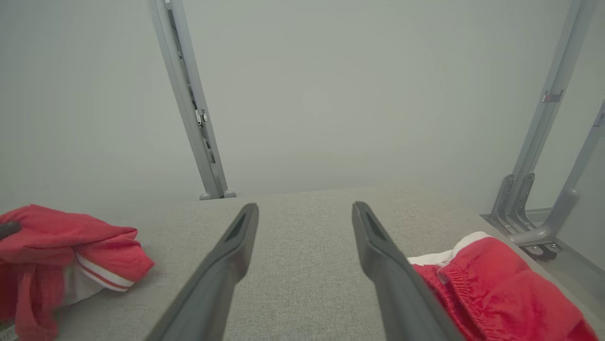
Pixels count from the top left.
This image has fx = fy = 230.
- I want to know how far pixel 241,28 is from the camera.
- 56.0cm
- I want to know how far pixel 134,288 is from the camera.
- 27.2cm
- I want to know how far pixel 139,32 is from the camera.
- 54.9cm
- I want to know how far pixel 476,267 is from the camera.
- 21.8cm
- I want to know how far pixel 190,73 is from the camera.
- 60.6cm
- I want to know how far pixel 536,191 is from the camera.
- 75.3cm
